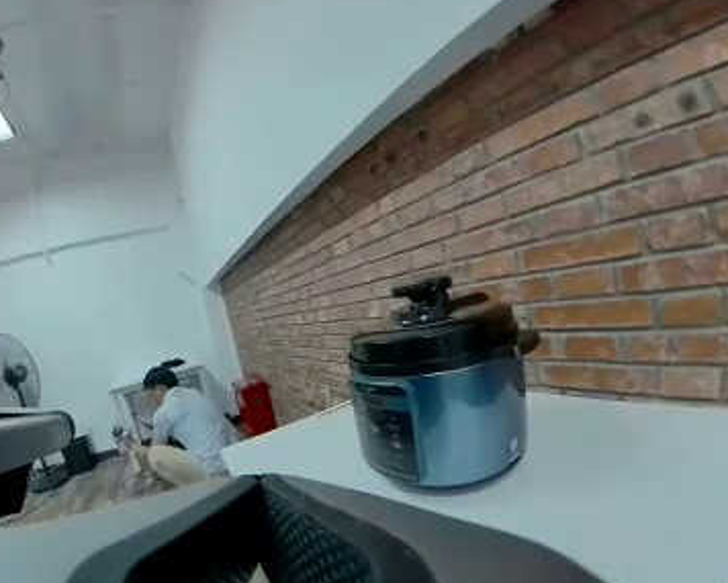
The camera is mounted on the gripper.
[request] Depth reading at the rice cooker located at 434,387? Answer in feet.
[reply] 1.2 ft
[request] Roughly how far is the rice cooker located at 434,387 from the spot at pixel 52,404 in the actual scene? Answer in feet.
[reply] 10.4 ft
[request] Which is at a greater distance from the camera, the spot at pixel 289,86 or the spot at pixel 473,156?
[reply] the spot at pixel 289,86
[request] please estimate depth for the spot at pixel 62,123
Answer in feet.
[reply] 5.8 ft
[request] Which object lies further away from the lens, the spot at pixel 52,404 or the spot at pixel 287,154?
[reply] the spot at pixel 52,404
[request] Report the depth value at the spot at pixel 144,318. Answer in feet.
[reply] 7.6 ft
